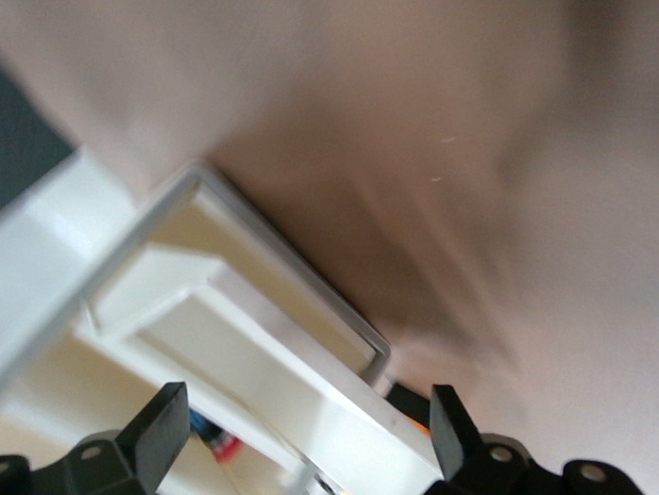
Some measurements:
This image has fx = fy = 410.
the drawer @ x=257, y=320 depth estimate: 18.6 cm
